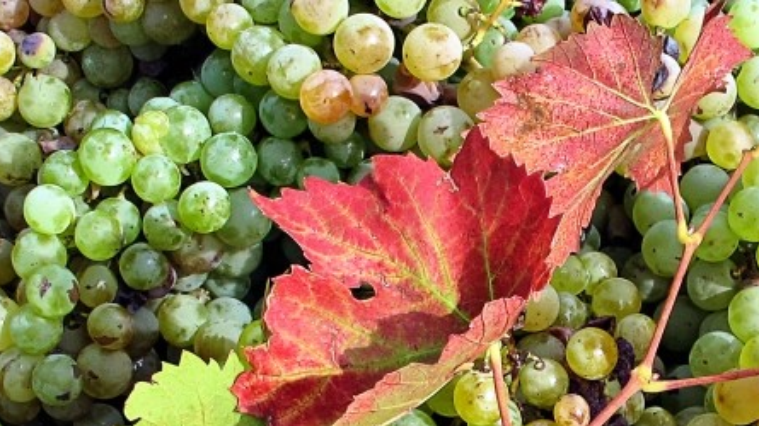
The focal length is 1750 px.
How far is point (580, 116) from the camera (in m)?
0.427
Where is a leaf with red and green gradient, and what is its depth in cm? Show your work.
Pixel: (411, 299)
Opposite edges: (265, 418), (517, 166)
Size in pixels = √((517 - 265)² + (418 - 166)²) = 356 px
Real size ≈ 7.9 cm
Distance from the camera = focal length × real size / size in pixels = 1750 × 7.9 / 356 = 38.8 cm
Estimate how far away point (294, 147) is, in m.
0.502
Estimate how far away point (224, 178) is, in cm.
48.9
